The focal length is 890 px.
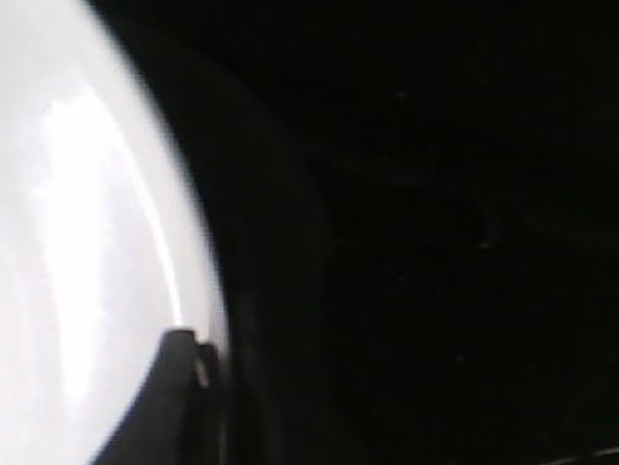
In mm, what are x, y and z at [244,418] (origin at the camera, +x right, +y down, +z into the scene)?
(-7, 19, 94)

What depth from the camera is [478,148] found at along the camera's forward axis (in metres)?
0.182

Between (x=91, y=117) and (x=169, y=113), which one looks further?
(x=169, y=113)

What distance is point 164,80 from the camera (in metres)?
0.181

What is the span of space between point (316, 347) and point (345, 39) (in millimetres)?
64

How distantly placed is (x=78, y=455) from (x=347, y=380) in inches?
2.67

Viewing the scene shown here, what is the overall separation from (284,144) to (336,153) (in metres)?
0.011

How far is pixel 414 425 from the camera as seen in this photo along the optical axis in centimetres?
18.5

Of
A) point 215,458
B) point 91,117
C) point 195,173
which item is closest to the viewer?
point 215,458

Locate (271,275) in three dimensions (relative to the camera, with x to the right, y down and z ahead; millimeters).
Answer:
(-7, 8, 175)

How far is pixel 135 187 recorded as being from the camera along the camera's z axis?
11.8cm

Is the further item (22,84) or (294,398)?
(22,84)

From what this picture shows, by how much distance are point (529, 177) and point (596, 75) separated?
0.92 inches

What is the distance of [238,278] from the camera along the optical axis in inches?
6.41

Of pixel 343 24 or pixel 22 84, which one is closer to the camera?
pixel 22 84

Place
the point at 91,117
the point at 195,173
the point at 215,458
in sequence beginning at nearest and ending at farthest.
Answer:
1. the point at 215,458
2. the point at 91,117
3. the point at 195,173

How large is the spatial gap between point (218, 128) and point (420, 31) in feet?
0.149

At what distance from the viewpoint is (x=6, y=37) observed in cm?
11.9

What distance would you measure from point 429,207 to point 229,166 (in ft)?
0.134

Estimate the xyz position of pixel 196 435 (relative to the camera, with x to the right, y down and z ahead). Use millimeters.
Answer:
(-11, 19, 88)

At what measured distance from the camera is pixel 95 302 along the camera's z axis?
12.5cm

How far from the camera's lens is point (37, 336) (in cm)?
13.0

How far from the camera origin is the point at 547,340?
181 millimetres
